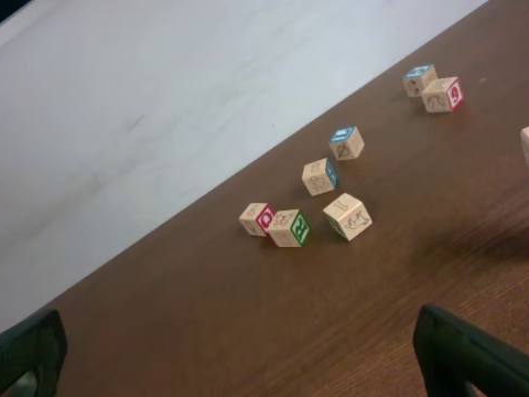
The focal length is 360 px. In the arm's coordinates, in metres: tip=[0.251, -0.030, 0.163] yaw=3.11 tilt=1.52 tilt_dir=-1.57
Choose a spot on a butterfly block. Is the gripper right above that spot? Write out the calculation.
Butterfly block: pixel (345, 211)
Spot straight below the gripper: below the picture
Offset right in the picture ≈ 0.031 m
Offset up in the picture ≈ 0.226 m
Picture right, in the arm's axes = (cos(yaw), sin(yaw)) = (cos(3.11), sin(3.11)) = (-1.000, 0.032)
Picture up, in the arm's axes = (-sin(yaw), cos(yaw)) = (-0.032, -1.000)
Move = offset right × picture right + offset up × picture up = 0.031 × (-1.000, 0.032) + 0.226 × (-0.032, -1.000) = (-0.038, -0.225) m
New position = tip + move = (0.251, -0.030) + (-0.038, -0.225) = (0.213, -0.255) m
Length of the move = √((-0.038)² + (-0.225)²) = 0.228 m
Lined up (within 0.02 m)? 0.228 ≥ 0.02, so no
